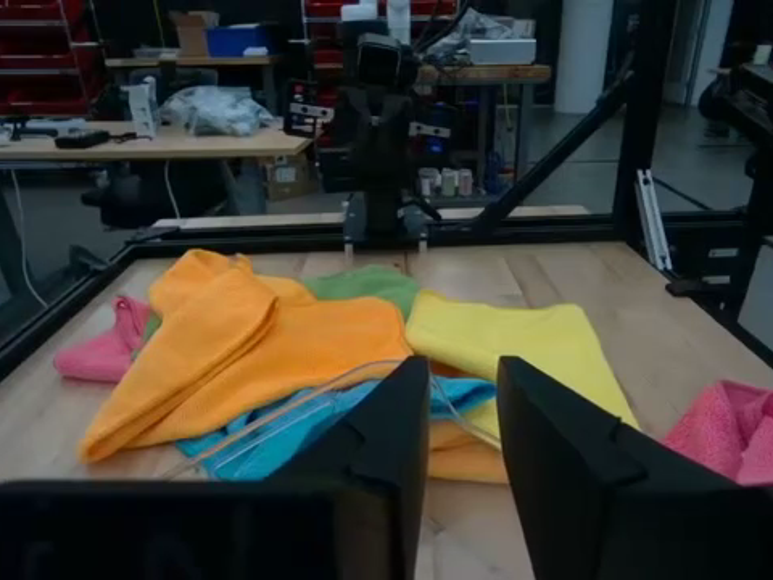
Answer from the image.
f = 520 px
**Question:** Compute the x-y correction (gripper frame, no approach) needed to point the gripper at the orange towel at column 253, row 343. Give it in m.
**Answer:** Move the gripper 0.162 m left and 0.142 m down.

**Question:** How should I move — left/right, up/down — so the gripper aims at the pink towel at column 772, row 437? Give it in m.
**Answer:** I'd say 0.228 m right and 0.157 m down.

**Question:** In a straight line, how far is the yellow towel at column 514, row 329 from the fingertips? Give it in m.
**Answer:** I'd put it at 0.435 m.

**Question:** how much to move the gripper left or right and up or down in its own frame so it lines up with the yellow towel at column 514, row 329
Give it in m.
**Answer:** The in-plane displacement from the gripper axis to the yellow towel at column 514, row 329 amounts to 0.081 m right and 0.160 m down.

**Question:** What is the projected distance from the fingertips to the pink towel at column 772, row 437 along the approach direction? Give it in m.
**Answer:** Around 0.205 m to go.

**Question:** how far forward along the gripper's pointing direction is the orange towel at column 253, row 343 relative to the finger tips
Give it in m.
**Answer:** Looks like 0.321 m.

